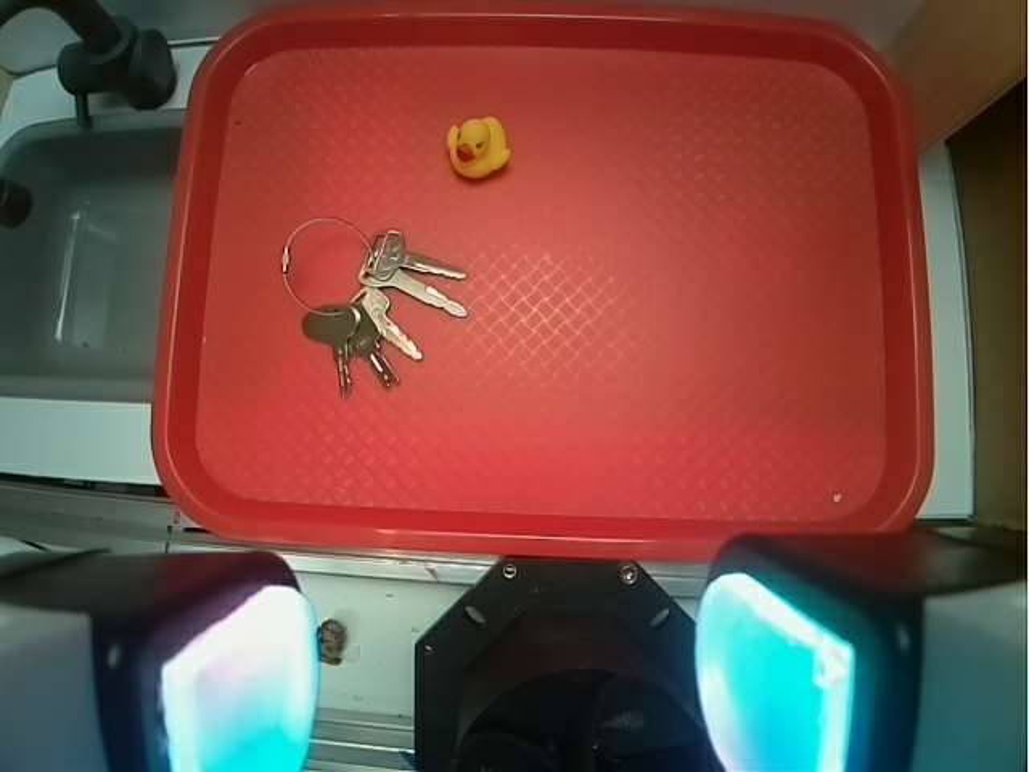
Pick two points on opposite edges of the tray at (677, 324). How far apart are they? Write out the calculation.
Actual size ~ 41.4 cm
Opposite edges: (168, 263), (925, 293)
Size in the image = sqrt((925 - 168)**2 + (293 - 263)**2) = 758 px
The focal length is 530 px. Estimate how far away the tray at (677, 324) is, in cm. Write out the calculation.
Depth = focal length * actual size / size in the image = 530 * 41.4 / 758 = 28.9 cm
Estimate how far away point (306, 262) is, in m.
0.296
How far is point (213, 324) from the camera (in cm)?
29.6
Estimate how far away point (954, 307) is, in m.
0.284
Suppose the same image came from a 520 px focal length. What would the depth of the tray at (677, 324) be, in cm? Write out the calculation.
Depth = focal length * actual size / size in the image = 520 * 41.4 / 758 = 28.4 cm
